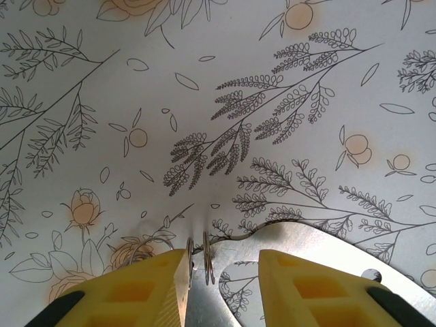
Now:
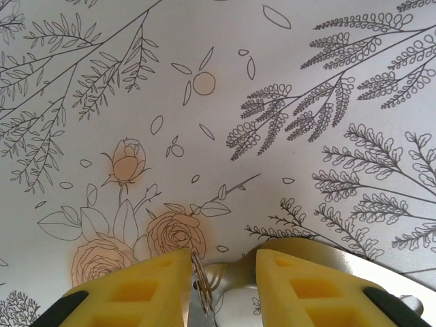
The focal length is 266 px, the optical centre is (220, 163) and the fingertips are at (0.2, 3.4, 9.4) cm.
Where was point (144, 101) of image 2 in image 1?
[90, 156]
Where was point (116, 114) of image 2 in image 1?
[68, 170]
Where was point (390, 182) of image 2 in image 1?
[287, 197]
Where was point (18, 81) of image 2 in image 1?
out of view
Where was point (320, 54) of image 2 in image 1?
[223, 108]
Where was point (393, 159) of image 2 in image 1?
[286, 180]
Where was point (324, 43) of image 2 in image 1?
[225, 99]
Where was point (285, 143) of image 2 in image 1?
[208, 178]
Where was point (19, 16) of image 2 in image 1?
out of view
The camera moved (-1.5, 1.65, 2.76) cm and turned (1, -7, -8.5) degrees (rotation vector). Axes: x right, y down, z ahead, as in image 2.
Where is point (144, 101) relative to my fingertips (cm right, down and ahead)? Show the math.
Match in image 1: (90, 156)
Lens distortion: small
With the camera's turn undone = (90, 156) rotated by (-1, 7, 8.5) degrees = (130, 145)
Parallax in y = 145 - 101 = 44 px
Pixels from centre = 145 - 163 = -18 px
Depth = (focal length * move down - pixels from centre * move ahead) / parallax = (266 * 1.65 - (-18) * 2.76) / 44 = (438.9 - (-49.68)) / 44 = 488.58 / 44 = 11.1 cm
Right of the camera = (x - centre x) * depth / focal length = (144 - 220) * 11.1 / 266 = -3.2 cm
Down from the camera = (y - centre y) * depth / focal length = (101 - 163) * 11.1 / 266 = -2.6 cm
From the fingertips = (right, down, depth) - fingertips = (-3.2, -2.6, 11.1) - (0.2, 3.4, 9.4) = (-3.4, -6.0, 1.7) cm
Would the fingertips close on that exact spot? no
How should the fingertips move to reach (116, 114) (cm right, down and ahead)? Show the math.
Match in image 1: (68, 170)
Lens distortion: small
With the camera's turn undone = (68, 170) rotated by (-1, 7, 8.5) degrees = (109, 155)
Parallax in y = 155 - 114 = 41 px
Pixels from centre = 155 - 163 = -8 px
Depth = (focal length * move down - pixels from centre * move ahead) / parallax = (266 * 1.65 - (-8) * 2.76) / 41 = (438.9 - (-22.08)) / 41 = 460.98 / 41 = 11.2 cm
Right of the camera = (x - centre x) * depth / focal length = (116 - 220) * 11.2 / 266 = -4.4 cm
Down from the camera = (y - centre y) * depth / focal length = (114 - 163) * 11.2 / 266 = -2.1 cm
From the fingertips = (right, down, depth) - fingertips = (-4.4, -2.1, 11.2) - (0.2, 3.4, 9.4) = (-4.6, -5.5, 1.8) cm
Would the fingertips close on that exact spot? no
